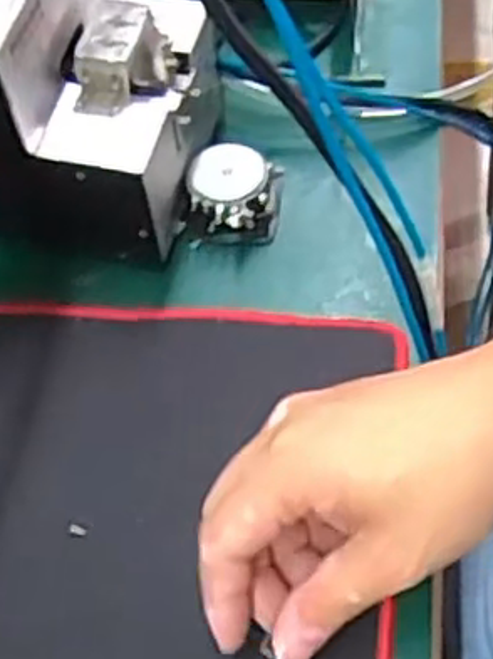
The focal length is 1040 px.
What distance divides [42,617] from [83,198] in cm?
19.5

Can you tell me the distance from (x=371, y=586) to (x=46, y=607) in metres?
0.156

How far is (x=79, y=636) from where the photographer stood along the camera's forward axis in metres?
0.449

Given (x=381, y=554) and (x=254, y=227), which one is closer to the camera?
(x=381, y=554)

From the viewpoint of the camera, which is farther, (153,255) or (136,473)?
(153,255)

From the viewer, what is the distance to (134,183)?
0.503m

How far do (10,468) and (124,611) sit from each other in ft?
0.307

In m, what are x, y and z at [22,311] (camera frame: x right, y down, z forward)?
(-0.114, -0.009, 0.544)

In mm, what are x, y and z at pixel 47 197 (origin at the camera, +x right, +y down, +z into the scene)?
(-96, -64, 513)

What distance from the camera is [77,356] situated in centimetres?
52.9

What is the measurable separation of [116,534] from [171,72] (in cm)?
22.9

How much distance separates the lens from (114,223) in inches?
20.58

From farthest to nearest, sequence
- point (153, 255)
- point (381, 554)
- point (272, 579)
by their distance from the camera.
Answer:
1. point (153, 255)
2. point (272, 579)
3. point (381, 554)

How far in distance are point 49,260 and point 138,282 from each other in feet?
0.159

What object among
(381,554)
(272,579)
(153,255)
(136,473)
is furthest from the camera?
(153,255)

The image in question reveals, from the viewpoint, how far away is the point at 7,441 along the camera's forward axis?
0.508m

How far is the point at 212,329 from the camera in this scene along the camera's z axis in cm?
52.4

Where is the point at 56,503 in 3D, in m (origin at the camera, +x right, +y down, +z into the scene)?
(-0.087, 0.080, 0.487)

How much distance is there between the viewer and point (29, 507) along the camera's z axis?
1.602 ft

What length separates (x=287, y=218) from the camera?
56.2cm

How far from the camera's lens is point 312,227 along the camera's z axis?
553mm

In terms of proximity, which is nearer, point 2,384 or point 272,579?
point 272,579

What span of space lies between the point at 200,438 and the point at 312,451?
134 millimetres
